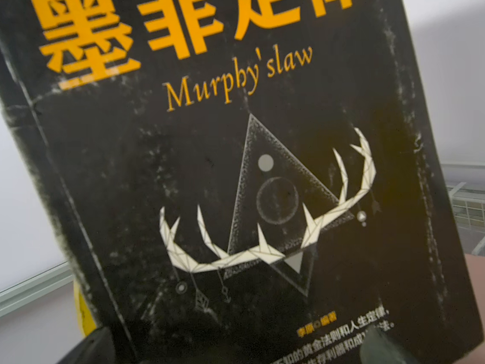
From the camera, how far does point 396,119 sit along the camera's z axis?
11.8 centimetres

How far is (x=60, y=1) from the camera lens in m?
0.086

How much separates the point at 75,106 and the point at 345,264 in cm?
11.0

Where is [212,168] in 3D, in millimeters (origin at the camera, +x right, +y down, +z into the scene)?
(-11, -4, 102)

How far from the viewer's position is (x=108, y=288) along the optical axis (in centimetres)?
9.4

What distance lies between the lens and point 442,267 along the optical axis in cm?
12.6

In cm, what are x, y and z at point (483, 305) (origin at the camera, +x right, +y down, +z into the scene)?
(12.9, 6.2, 15.8)

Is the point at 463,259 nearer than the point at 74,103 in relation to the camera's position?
No

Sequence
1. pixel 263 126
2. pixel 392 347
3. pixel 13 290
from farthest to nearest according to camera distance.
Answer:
pixel 13 290, pixel 263 126, pixel 392 347

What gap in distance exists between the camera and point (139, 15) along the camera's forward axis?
0.092 m

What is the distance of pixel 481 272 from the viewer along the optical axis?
0.181 m

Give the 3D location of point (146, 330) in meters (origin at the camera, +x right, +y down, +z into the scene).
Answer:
(-0.033, 0.047, 0.098)

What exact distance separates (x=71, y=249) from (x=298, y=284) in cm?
8.1

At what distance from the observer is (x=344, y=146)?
0.371 feet

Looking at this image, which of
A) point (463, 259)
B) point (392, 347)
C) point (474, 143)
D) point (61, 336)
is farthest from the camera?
point (61, 336)

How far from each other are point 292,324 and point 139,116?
9.1 cm

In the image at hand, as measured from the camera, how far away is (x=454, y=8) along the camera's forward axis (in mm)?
272

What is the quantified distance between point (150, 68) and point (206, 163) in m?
0.034

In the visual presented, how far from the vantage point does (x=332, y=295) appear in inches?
4.52

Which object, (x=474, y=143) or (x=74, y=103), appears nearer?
(x=74, y=103)

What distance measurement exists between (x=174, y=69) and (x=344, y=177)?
0.240 feet

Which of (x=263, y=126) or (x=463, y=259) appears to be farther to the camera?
(x=463, y=259)

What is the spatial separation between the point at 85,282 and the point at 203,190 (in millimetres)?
47
